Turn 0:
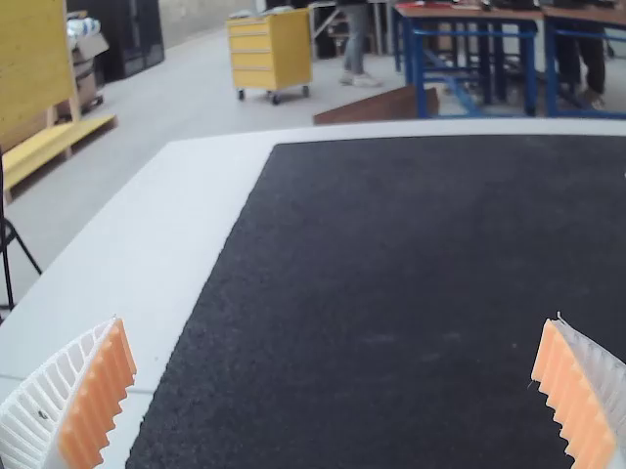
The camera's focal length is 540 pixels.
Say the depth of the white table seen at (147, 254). Approximately 0.65 m.
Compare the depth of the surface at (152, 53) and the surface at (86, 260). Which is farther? That's the surface at (152, 53).
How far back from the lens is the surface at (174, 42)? The depth is 7.26 m.
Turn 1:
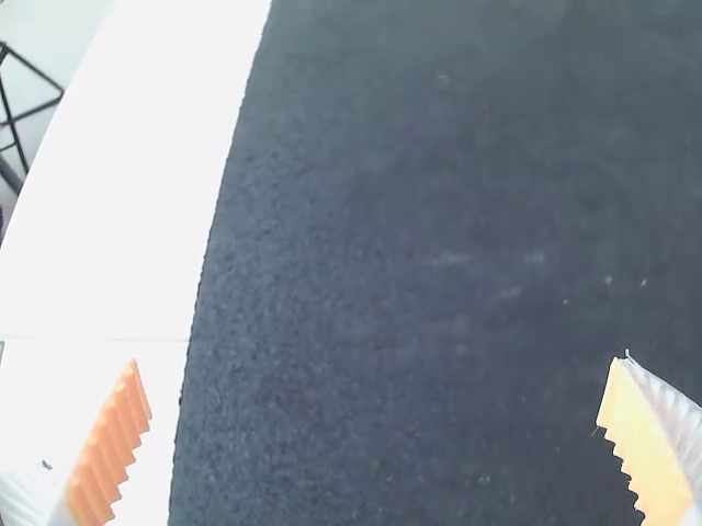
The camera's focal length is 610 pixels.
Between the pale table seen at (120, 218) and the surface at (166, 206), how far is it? Approximately 0.05 m.
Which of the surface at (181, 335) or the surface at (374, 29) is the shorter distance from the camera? The surface at (181, 335) is in front.
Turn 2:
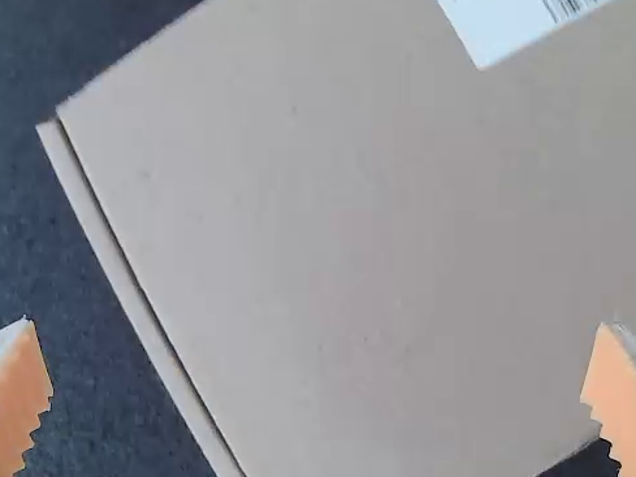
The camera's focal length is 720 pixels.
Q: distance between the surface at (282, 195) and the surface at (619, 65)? The distance is about 0.09 m.
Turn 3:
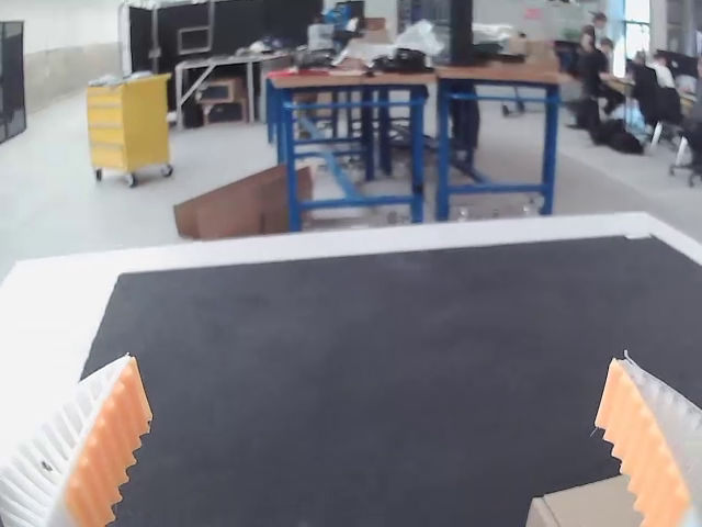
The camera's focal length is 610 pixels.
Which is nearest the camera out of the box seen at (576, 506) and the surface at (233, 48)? the box seen at (576, 506)
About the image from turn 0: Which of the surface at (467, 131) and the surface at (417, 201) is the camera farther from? The surface at (467, 131) is further away.
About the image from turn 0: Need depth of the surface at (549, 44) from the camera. 2.80 m.
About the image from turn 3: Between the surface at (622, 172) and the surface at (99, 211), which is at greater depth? The surface at (622, 172) is the more distant one.
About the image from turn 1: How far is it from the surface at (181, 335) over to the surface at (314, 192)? Approximately 0.15 m.
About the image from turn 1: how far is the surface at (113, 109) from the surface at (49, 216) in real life That's roughly 0.14 m.
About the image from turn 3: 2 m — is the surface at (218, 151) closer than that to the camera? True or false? false
